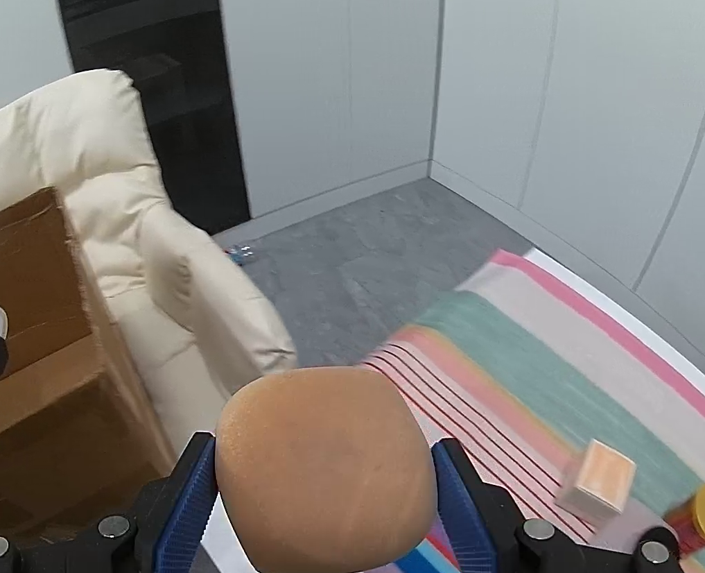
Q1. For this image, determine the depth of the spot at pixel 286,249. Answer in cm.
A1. The depth is 128.5 centimeters.

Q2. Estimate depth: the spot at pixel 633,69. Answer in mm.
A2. Looks like 789 millimeters.

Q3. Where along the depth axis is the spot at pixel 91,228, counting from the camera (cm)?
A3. Somewhere near 53.0 centimeters.

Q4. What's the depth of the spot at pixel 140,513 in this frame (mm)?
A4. Around 71 millimeters.

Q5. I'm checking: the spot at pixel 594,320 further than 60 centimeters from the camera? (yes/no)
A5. no

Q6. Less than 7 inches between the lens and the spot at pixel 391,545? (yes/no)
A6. yes

